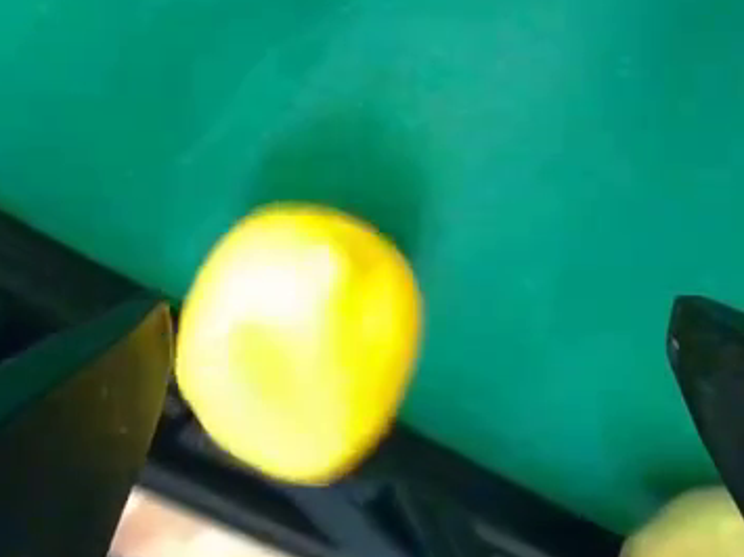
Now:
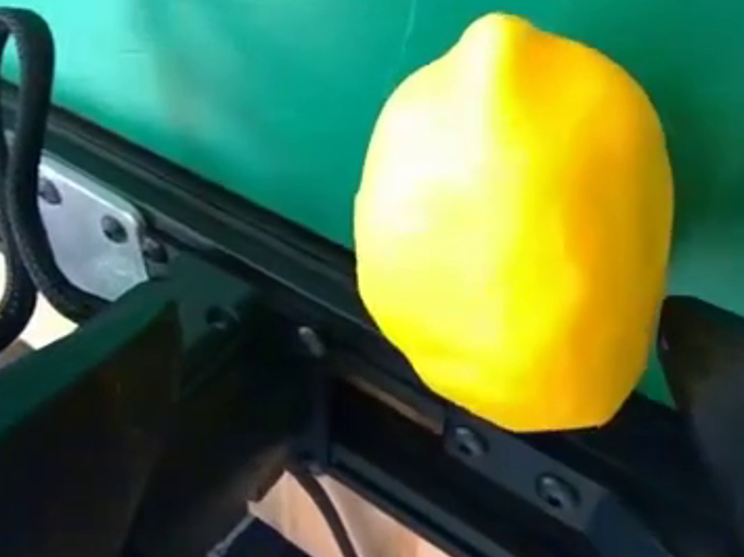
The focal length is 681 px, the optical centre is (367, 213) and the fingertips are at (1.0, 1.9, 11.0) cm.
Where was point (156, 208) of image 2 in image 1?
out of view
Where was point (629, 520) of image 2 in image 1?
[338, 495]
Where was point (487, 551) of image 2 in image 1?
[219, 508]
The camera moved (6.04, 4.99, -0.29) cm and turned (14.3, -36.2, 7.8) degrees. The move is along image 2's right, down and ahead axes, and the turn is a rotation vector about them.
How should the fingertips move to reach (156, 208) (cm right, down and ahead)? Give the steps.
In image 1: out of view, so can't triangulate
Depth: about 19.1 cm
Right of the camera = (x - centre x) * depth / focal length = (156 - 367) * 19.1 / 681 = -5.9 cm
Down from the camera = (y - centre y) * depth / focal length = (208 - 213) * 19.1 / 681 = -0.1 cm
From the fingertips = (right, down, depth) - fingertips = (-5.9, -0.1, 19.1) - (1.0, 1.9, 11.0) = (-6.9, -2.0, 8.1) cm
Between the fingers? no
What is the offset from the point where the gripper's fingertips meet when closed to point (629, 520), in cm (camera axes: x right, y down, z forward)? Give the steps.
In image 1: (338, 495)
Lens distortion: small
With the camera's turn undone = (338, 495) rotated by (-14.3, 36.2, -7.8) degrees = (945, 801)
Parallax in x = 945 - 629 = 316 px
Pixels from centre = 945 - 367 = 578 px
Depth = (focal length * move right - pixels from centre * move ahead) / parallax = (681 * 6.04 - 578 * (-0.29)) / 316 = (4113.24 - (-167.62)) / 316 = 4280.86 / 316 = 13.5 cm
Right of the camera = (x - centre x) * depth / focal length = (629 - 367) * 13.5 / 681 = 5.2 cm
Down from the camera = (y - centre y) * depth / focal length = (520 - 213) * 13.5 / 681 = 6.1 cm
From the fingertips = (right, down, depth) - fingertips = (5.2, 6.1, 13.5) - (1.0, 1.9, 11.0) = (4.2, 4.2, 2.5) cm
Between the fingers? no
